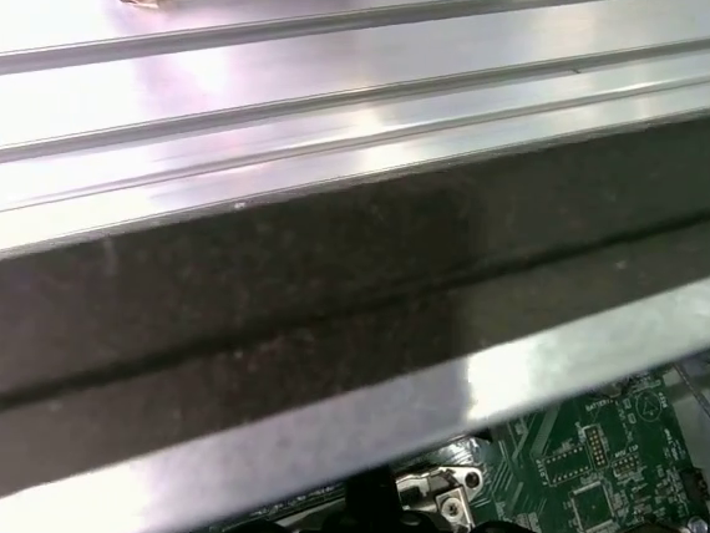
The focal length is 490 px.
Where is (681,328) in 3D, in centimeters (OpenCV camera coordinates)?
(2.6, 0.5, 3.9)

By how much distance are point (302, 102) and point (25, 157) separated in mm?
114

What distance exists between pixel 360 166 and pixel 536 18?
0.128 meters

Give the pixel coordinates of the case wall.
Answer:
(325,287)

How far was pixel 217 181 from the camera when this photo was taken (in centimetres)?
20.7

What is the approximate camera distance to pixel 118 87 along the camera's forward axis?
0.671 ft

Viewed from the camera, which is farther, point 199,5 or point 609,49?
point 609,49

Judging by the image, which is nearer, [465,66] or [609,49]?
[465,66]

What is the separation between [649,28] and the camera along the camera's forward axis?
27.0 cm

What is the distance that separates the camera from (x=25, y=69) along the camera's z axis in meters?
0.198

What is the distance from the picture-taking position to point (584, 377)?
0.119 feet

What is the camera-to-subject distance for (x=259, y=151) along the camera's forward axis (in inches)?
8.39

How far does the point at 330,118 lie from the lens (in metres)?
0.223

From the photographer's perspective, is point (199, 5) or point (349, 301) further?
point (199, 5)

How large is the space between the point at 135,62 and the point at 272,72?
58mm

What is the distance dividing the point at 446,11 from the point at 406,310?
0.826 ft

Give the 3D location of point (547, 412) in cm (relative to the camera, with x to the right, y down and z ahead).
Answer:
(7.6, 5.8, 19.4)

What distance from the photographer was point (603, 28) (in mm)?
264
